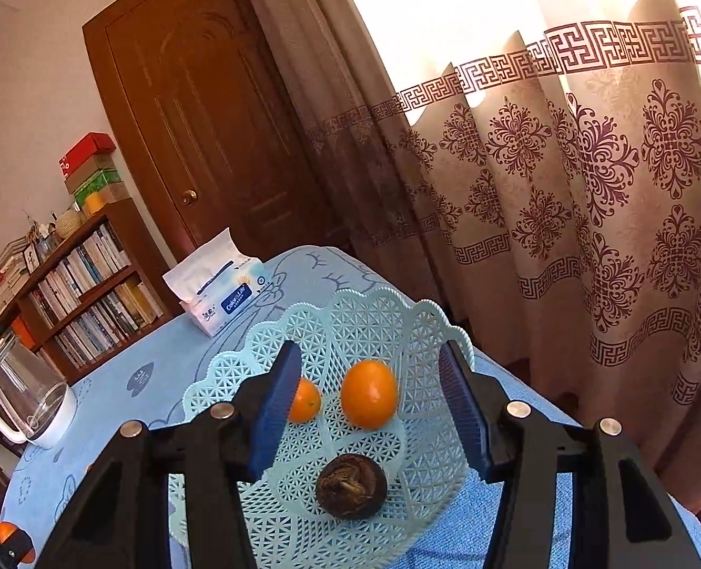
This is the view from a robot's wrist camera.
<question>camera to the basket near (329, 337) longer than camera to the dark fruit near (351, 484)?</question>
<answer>yes</answer>
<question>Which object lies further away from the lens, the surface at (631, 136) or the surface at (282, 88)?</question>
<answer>the surface at (282, 88)</answer>
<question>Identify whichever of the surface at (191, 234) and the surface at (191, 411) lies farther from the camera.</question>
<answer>the surface at (191, 234)</answer>
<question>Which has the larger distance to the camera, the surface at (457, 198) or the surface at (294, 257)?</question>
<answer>the surface at (457, 198)</answer>
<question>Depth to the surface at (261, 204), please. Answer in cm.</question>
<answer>133.9 cm</answer>
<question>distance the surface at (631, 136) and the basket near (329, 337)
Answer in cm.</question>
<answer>35.2 cm</answer>
